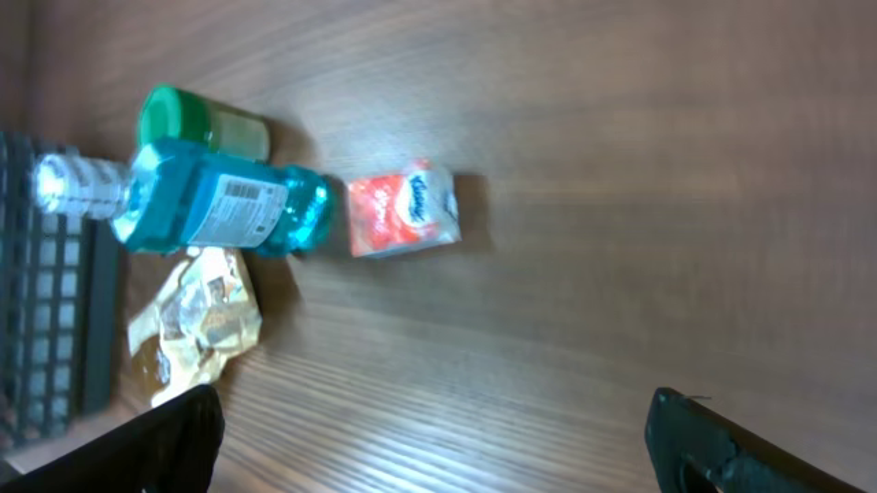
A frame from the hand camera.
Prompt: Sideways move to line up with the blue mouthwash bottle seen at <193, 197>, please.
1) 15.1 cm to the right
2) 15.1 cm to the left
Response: 2) 15.1 cm to the left

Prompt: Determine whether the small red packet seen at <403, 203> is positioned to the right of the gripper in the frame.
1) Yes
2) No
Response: 2) No

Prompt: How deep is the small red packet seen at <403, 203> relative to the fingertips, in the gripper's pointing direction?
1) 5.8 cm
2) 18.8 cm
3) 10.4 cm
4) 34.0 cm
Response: 2) 18.8 cm

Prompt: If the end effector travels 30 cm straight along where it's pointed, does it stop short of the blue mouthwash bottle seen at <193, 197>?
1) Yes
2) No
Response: 2) No

